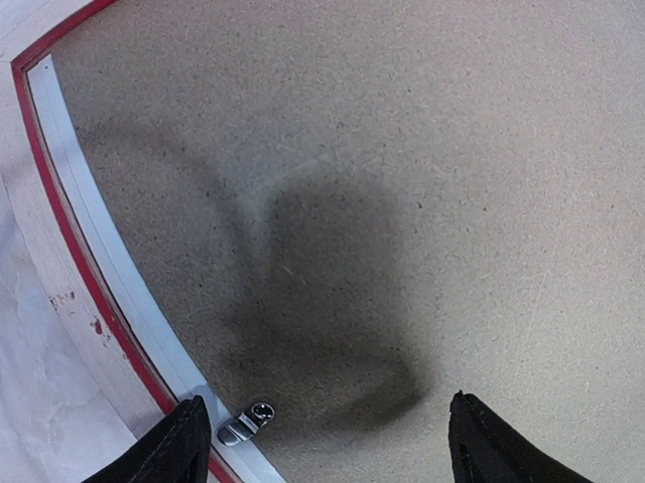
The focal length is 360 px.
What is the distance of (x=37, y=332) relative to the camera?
0.10m

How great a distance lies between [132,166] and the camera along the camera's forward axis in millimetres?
96

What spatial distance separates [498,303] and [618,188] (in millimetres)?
78

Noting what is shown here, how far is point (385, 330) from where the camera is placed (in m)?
0.11

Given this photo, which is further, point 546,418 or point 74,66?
point 546,418

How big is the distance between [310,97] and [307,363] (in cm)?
8.1

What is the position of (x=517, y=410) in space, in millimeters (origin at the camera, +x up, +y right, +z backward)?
(-64, 74, -112)

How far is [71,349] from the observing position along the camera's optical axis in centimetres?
10.5

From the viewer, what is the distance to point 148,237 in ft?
0.32

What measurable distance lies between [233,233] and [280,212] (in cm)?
1.5

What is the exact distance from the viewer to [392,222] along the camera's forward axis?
0.10 meters

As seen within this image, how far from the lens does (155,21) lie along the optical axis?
0.310ft

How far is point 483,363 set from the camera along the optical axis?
109 millimetres

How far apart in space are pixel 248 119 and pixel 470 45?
0.08 m

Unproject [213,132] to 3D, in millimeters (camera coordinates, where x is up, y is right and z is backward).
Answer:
(33, -33, -99)

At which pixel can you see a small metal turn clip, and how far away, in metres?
(247,421), 0.103 metres
